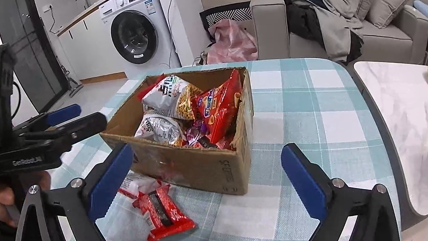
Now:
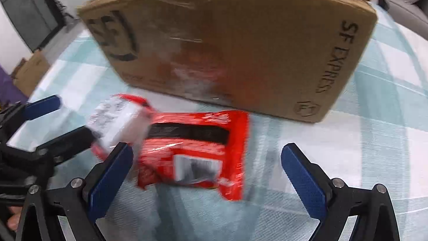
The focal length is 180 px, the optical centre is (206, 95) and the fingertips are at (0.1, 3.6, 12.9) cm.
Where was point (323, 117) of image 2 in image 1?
[246, 190]
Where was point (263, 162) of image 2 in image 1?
[209, 217]
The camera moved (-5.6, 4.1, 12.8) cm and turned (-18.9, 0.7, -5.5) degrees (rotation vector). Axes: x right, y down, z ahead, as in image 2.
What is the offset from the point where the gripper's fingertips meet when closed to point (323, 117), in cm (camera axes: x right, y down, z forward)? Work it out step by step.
In image 1: (246, 190)
Lens distortion: too large to triangulate
Depth ≈ 12.6 cm
Right of the camera ≈ 9.8 cm
Down from the camera ≈ 1.8 cm
From the fingertips = (right, down, depth) - fingertips = (9.8, 1.8, 12.6) - (0.1, 3.6, 12.9) = (9.7, -1.8, -0.3) cm
Is that point where the fingertips would close? no
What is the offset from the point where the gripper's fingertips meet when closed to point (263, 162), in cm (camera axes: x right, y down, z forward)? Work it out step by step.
In image 1: (209, 217)
Lens distortion: too large to triangulate
Depth ≈ 12.7 cm
Right of the camera ≈ 4.3 cm
Down from the camera ≈ 5.2 cm
From the fingertips = (right, down, depth) - fingertips = (4.3, 5.2, 12.7) - (0.1, 3.6, 12.9) = (4.2, 1.6, -0.2) cm
Is that point where the fingertips would close? maybe
